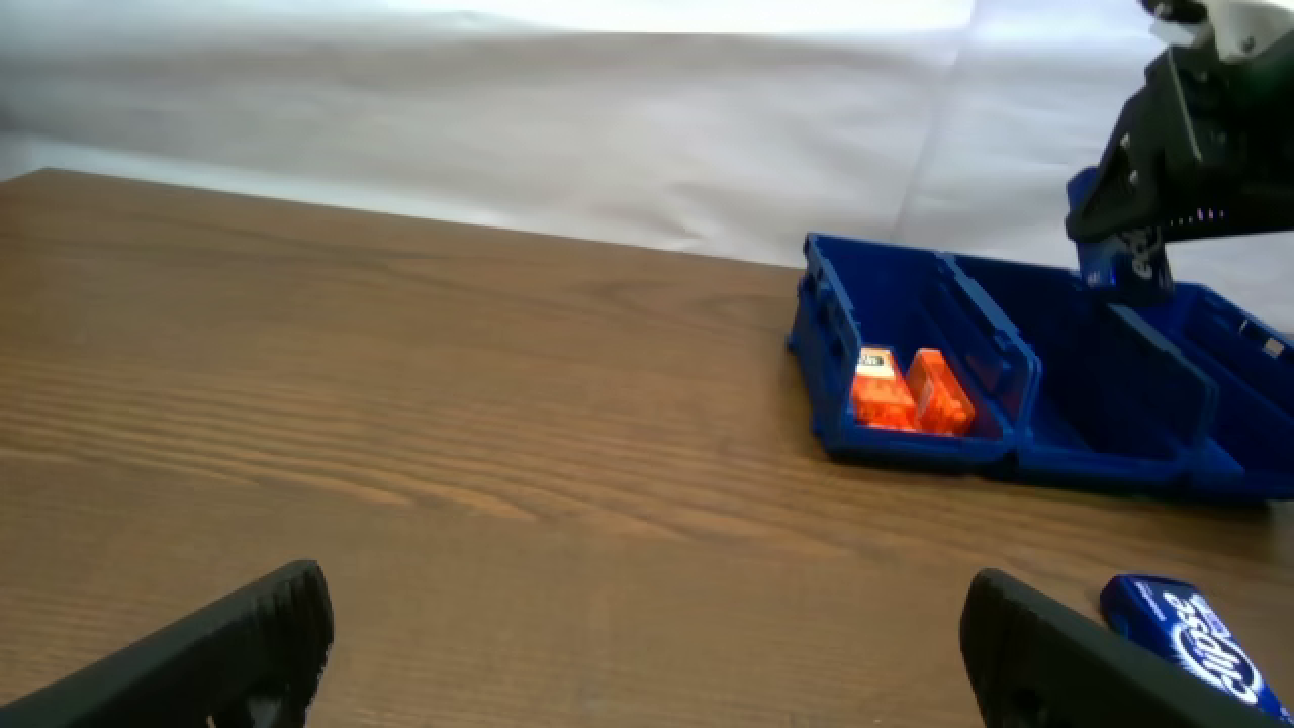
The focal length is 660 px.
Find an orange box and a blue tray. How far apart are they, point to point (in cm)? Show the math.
Orange box: pixel (945, 411), depth ≈ 36.9 cm
Blue tray: pixel (1135, 401), depth ≈ 38.9 cm
Gap across the image ≈ 12.5 cm
Depth gap = 38.9 − 36.9 = 2.0 cm
Total distance = √(gap across the image² + depth gap²) = √(12.5² + 2.0²) = 12.7 cm
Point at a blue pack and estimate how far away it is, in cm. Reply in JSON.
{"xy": [1157, 609], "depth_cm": 28.4}
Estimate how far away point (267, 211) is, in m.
0.578
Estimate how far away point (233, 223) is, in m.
0.551
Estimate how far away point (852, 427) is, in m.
0.357
